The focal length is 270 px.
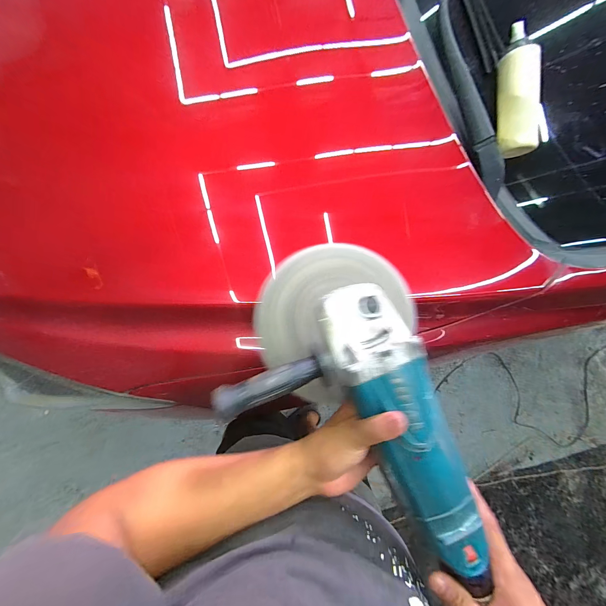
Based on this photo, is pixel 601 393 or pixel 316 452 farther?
pixel 601 393

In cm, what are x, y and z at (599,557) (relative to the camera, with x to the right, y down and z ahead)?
(157.4, 135.4, 143.2)

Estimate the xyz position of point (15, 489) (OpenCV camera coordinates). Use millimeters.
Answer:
(-1226, 794, 1147)

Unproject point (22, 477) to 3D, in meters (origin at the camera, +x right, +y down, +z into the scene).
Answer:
(-1.187, 0.740, 1.140)

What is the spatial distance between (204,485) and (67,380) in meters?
0.38

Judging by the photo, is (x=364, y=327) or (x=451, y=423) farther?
(x=451, y=423)

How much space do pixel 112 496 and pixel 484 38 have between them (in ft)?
2.83

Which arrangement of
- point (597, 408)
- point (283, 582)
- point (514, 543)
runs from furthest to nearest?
1. point (597, 408)
2. point (514, 543)
3. point (283, 582)

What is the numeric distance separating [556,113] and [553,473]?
1823 millimetres

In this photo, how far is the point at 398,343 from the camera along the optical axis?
0.894 feet

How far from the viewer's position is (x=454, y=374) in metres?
1.43

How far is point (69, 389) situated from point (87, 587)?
42.2 centimetres

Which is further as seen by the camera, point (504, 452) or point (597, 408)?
point (597, 408)

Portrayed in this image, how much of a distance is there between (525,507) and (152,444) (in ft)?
6.14

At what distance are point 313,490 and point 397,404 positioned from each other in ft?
0.45

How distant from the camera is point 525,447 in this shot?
143.1cm

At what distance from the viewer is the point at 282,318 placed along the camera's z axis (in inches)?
15.08

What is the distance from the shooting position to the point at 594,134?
1.527ft

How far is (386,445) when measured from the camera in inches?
10.50

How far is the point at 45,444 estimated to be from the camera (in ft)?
3.74

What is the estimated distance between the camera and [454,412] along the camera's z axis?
1.41 m

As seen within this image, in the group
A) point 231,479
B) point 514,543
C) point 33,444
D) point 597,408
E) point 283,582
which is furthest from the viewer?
point 597,408

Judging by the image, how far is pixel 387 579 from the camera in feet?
0.84
